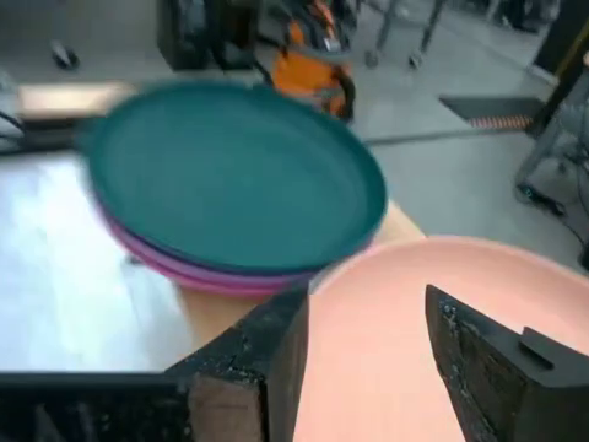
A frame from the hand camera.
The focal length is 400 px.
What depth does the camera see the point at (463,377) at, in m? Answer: 0.078 m
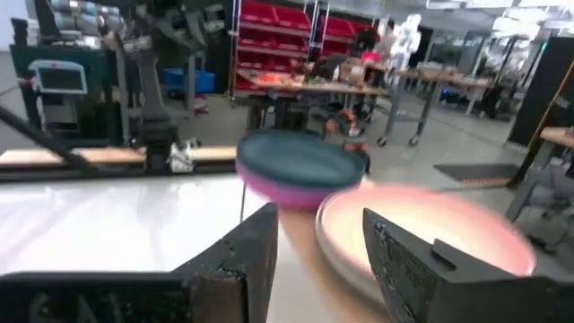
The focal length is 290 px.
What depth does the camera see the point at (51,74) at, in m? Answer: 2.033 m
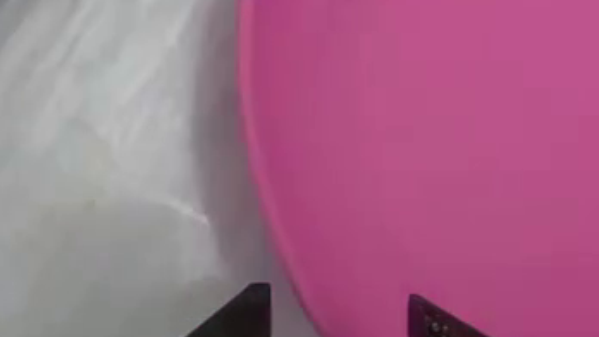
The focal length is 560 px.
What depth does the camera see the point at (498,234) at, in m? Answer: 0.142 m
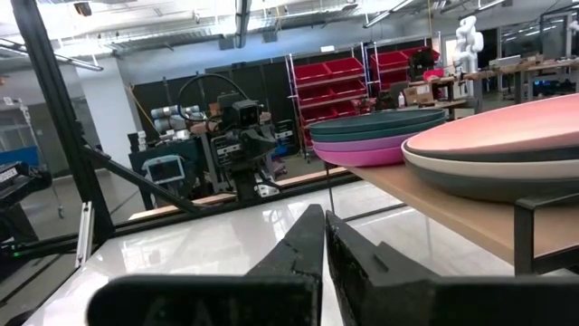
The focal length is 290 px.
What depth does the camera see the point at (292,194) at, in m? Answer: 0.758 m
